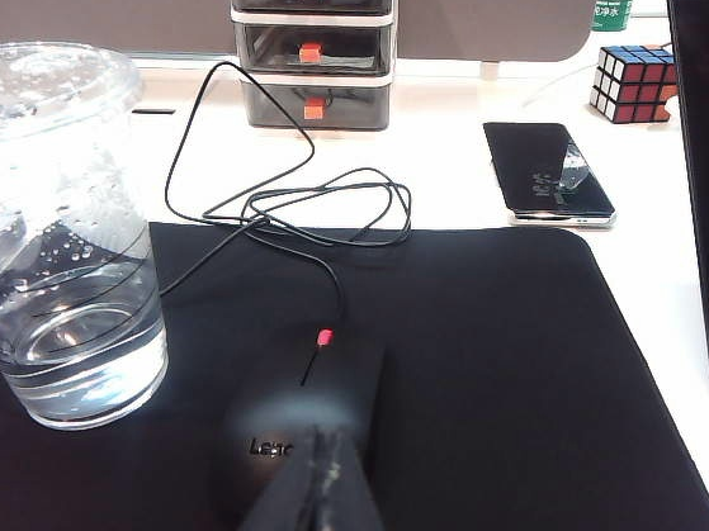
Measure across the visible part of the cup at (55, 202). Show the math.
Actual size ~ 15.9 cm
Edge pixels: (40, 43), (77, 428)
Apparent size = sqrt((77 - 40)**2 + (428 - 43)**2) = 387 px
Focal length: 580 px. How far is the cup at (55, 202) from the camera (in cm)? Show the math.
Depth = focal length * actual size / apparent size = 580 * 15.9 / 387 = 23.8 cm
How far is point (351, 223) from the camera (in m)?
0.399
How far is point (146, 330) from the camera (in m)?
0.252
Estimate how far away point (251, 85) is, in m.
0.501
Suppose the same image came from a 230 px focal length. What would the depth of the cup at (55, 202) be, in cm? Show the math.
Depth = focal length * actual size / apparent size = 230 * 15.9 / 387 = 9.4 cm
